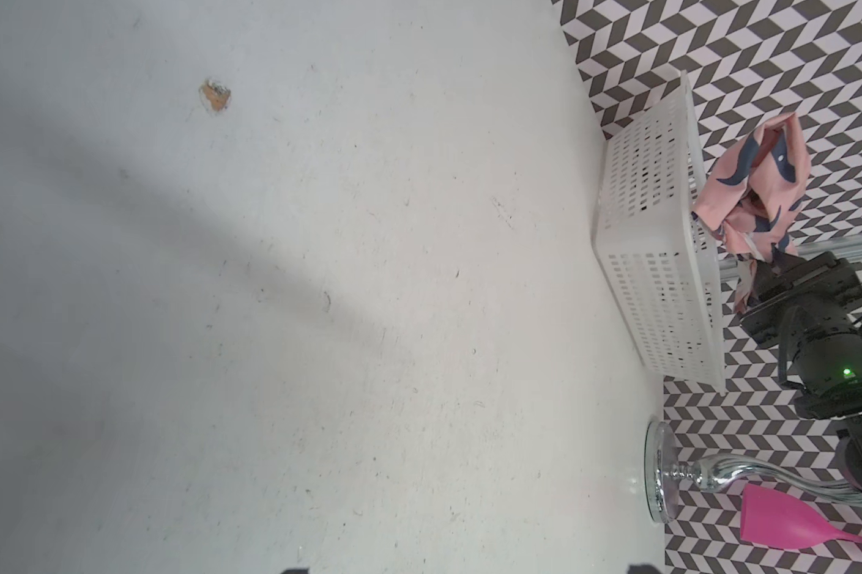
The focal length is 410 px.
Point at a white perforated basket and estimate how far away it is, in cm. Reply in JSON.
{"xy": [656, 250], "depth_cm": 44.9}
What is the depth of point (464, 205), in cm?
28.0
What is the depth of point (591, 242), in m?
0.508
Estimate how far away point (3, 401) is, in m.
0.100
